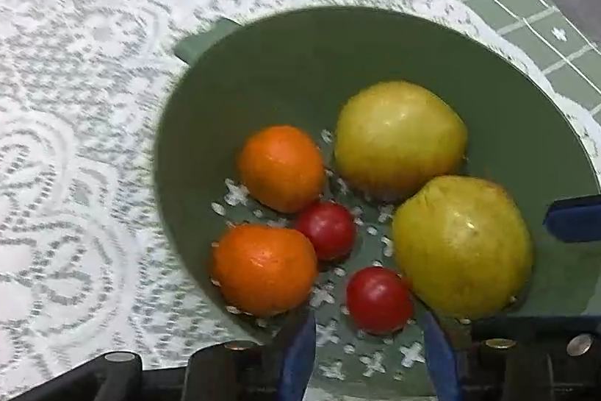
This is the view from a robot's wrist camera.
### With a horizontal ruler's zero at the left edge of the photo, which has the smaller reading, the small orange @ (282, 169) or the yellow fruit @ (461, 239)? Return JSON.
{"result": "the small orange"}

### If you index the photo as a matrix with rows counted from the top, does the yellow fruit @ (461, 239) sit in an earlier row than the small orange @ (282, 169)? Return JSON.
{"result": "no"}

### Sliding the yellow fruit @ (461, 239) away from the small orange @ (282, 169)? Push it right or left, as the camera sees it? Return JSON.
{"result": "right"}

